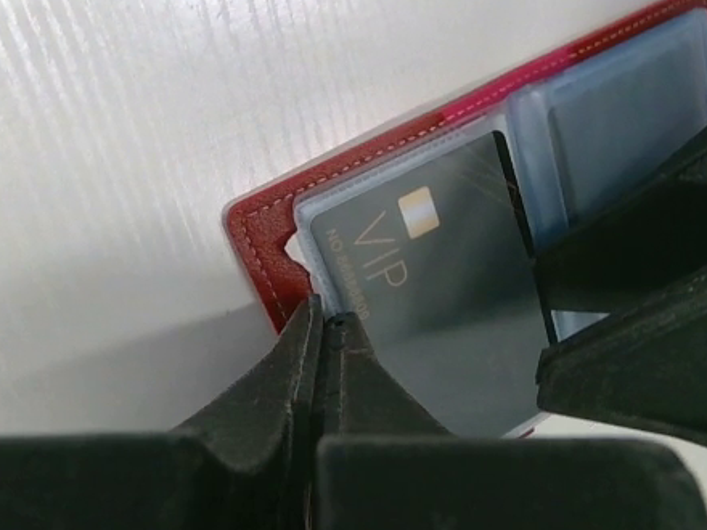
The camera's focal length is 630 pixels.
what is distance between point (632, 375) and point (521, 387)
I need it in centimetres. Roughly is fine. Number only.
6

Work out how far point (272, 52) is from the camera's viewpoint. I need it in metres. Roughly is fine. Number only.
0.13

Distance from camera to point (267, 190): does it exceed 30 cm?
no

